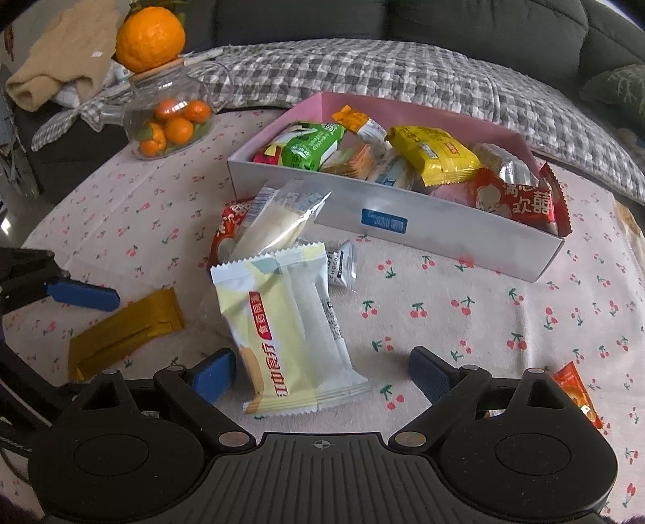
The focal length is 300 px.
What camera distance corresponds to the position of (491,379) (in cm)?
7.6

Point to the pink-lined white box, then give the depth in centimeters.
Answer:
(443, 238), 18.9 centimeters

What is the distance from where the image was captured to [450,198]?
0.641 ft

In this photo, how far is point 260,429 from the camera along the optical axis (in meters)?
0.131

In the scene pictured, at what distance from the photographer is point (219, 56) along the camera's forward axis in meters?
0.628

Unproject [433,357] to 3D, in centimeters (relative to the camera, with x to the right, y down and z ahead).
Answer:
(4.4, 3.1, 11.0)

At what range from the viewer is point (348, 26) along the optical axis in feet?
2.023

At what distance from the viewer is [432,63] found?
0.365m

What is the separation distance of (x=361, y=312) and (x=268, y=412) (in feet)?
0.258

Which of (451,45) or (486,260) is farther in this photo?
(451,45)

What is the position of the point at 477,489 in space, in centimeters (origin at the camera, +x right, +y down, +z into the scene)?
(2.8, 3.8, 3.9)

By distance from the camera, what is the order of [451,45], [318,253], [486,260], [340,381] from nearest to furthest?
[340,381] < [318,253] < [486,260] < [451,45]

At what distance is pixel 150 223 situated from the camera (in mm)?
249

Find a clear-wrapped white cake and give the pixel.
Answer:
(278,222)

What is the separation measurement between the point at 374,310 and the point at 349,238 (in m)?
0.061

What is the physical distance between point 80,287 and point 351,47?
1.935 feet

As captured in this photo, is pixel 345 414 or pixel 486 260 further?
pixel 486 260

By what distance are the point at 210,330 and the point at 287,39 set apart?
2.931 feet

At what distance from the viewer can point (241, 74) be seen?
375 mm
